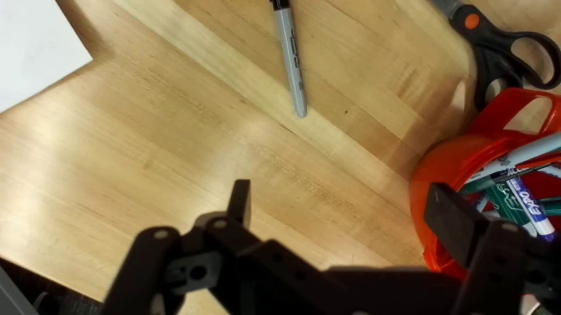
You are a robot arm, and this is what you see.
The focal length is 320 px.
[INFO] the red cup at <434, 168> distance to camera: 26.7 cm
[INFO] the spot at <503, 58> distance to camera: 27.1 cm
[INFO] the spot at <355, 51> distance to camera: 27.0 cm
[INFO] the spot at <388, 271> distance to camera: 9.5 cm
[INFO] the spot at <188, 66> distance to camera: 26.4 cm
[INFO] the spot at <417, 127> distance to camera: 29.9 cm
